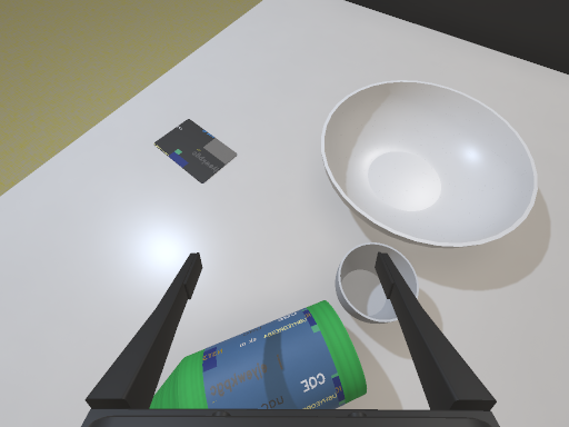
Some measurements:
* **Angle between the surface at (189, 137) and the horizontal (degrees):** 0
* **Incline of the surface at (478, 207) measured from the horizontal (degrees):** 40
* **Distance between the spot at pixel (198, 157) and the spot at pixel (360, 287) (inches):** 9
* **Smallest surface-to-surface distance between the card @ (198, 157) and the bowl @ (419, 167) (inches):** 4
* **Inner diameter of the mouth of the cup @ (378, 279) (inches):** 2
